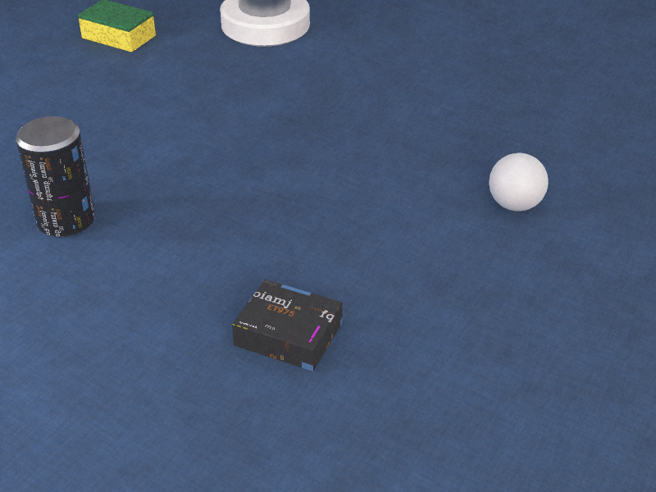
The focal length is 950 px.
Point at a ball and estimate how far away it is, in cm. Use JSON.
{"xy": [518, 182], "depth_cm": 105.5}
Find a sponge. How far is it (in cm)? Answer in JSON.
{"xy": [117, 25], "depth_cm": 136.7}
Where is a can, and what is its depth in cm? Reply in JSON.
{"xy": [56, 175], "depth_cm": 100.0}
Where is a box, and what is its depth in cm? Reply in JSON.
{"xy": [288, 325], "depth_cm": 91.0}
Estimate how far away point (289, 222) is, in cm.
108.1
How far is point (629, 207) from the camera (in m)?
1.107
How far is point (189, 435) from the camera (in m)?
0.845
